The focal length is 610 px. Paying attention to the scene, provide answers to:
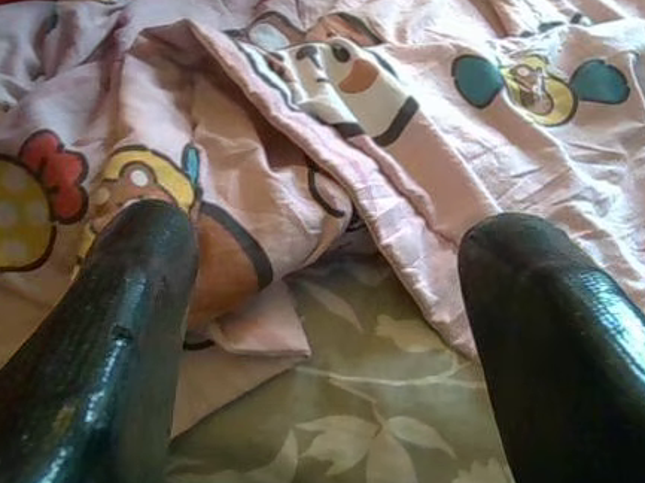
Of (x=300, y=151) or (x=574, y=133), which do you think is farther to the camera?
(x=574, y=133)

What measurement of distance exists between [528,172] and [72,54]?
33.1cm

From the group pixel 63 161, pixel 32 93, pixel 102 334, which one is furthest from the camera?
pixel 32 93

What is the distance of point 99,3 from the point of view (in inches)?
17.44

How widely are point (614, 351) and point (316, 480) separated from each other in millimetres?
315

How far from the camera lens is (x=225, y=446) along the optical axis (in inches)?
14.09

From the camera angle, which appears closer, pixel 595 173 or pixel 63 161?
pixel 63 161

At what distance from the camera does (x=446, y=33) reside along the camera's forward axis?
0.600 m

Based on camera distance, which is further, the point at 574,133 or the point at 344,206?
the point at 574,133

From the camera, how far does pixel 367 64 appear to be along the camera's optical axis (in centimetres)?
42.8

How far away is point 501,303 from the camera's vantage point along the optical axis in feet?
0.295

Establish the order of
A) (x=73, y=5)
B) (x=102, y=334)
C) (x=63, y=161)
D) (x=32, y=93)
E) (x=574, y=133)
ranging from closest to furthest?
(x=102, y=334)
(x=63, y=161)
(x=32, y=93)
(x=73, y=5)
(x=574, y=133)

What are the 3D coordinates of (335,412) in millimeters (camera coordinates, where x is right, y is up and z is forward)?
(7, -98, 351)

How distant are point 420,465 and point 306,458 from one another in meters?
0.065

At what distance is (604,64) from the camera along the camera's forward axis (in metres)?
0.498

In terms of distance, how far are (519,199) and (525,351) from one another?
358 millimetres

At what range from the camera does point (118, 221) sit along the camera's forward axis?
0.304 feet

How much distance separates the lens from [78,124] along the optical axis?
1.078 feet

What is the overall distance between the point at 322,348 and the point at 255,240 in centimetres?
8.2

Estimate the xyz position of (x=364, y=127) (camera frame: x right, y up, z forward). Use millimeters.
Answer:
(28, 79, 413)

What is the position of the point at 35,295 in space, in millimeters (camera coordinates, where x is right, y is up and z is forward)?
(-147, -28, 297)

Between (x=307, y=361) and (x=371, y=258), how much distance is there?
0.079m

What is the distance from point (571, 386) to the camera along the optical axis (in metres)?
0.070
